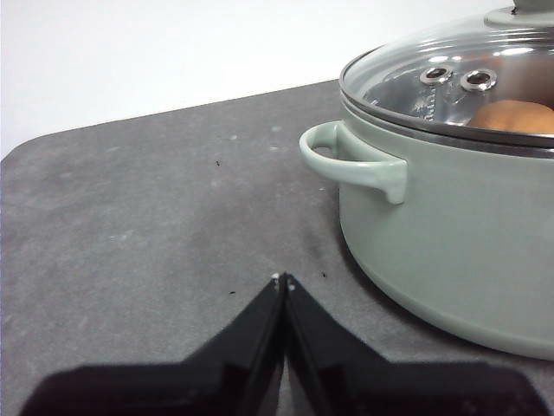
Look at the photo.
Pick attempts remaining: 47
Q: Camera-to-orange-brown potato at 516,116 range? Tell me briefly.
A: Roughly 0.252 metres from the viewpoint.
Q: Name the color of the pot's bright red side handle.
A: It's pale green, not red.
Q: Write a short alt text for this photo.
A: A pale green pot with a glass lid sits on a dark gray surface in front of a gripper.
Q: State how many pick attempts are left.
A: There are 47 pick attempts left.
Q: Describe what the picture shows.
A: A dark gripper points across a gray tabletop, with a pale green lidded pot on the right that has a rounded orange-brown item visible through its glass lid.
Q: depth of the spot at 470,315
Tell me briefly.
A: Roughly 0.208 metres from the viewpoint.
Q: Tell me how far it is between the orange-brown potato at 516,116 and the spot at 470,315. Tell me briefly.
A: Estimated: 0.134 metres.
Q: How far is it from the spot at 426,151 over to the pot at 449,234? Tell me briefly.
A: Straight line: 0.043 metres.
